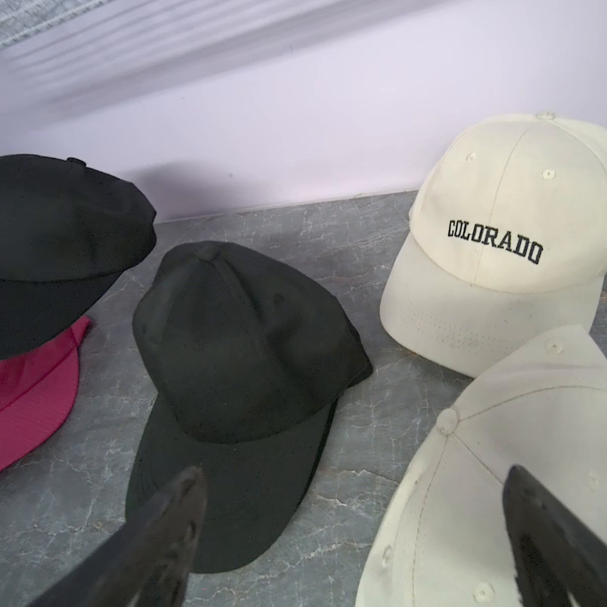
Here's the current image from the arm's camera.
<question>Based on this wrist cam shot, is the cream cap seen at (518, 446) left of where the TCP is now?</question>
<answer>no</answer>
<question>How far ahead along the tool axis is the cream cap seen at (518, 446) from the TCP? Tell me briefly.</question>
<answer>About 6 centimetres, forward only.</answer>
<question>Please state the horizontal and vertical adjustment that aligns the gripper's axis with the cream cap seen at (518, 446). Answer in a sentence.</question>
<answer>You'd move 8 centimetres to the right and 5 centimetres down.</answer>
